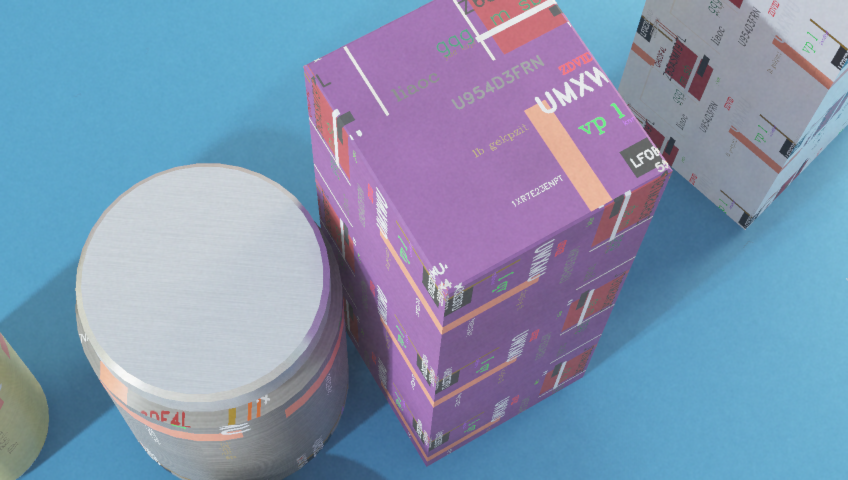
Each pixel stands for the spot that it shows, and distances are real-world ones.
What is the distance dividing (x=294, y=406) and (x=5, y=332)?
0.154m

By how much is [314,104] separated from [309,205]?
0.618 ft

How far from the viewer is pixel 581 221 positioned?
1.322 feet

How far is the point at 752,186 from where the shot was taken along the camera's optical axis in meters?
0.585

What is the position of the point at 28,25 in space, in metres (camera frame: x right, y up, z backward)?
(-0.161, 0.088, -0.640)

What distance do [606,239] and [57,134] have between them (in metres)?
0.277

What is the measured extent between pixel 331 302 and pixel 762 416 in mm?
189

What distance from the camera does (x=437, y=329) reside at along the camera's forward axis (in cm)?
42.7

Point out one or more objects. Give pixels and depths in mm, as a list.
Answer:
- box [477,207]: 402 mm

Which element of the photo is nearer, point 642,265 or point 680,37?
point 680,37

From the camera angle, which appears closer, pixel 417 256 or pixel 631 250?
pixel 417 256

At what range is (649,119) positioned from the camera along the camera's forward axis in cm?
60.9

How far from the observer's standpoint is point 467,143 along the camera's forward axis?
40.9cm

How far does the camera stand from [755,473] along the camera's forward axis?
582 millimetres

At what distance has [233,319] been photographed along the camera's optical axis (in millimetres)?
473

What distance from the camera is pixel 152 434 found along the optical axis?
0.510 metres

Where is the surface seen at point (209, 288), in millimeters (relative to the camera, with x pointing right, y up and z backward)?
(-65, -15, -476)

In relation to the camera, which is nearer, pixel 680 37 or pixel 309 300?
pixel 309 300
